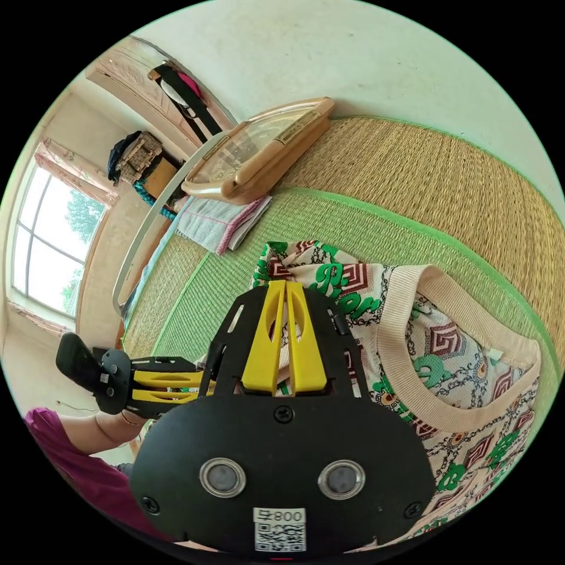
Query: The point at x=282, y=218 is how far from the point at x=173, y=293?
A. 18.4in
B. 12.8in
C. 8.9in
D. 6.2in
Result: B
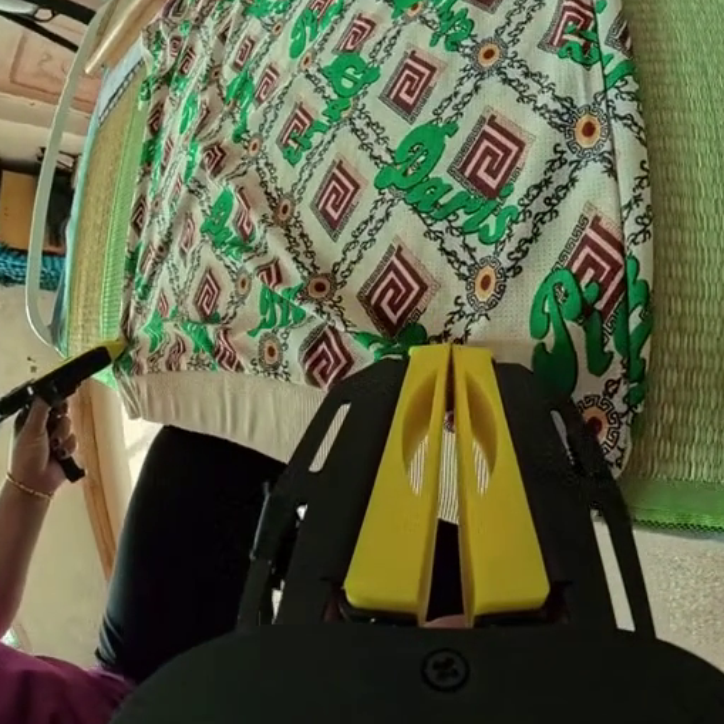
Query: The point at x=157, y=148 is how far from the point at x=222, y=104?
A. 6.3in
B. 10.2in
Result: A
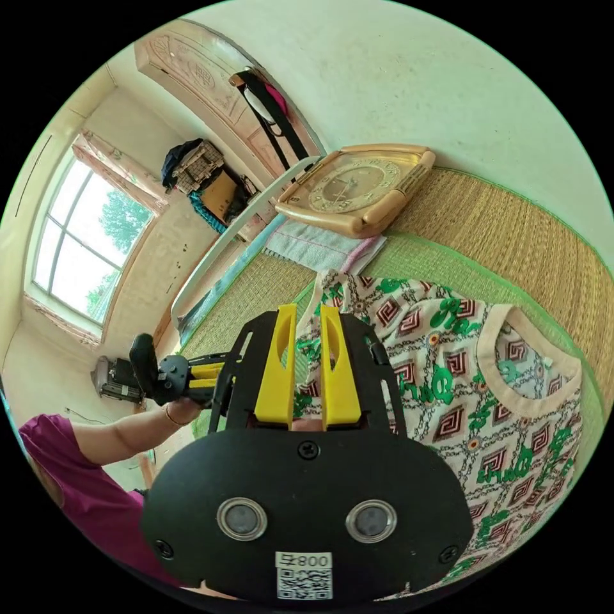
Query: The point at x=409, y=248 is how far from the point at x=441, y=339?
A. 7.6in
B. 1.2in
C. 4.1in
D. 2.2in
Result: A
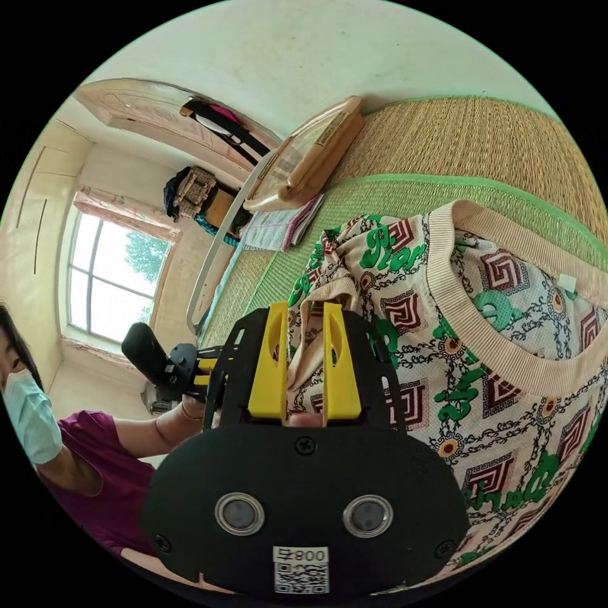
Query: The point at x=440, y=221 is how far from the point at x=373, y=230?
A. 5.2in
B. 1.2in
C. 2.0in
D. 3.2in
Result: D
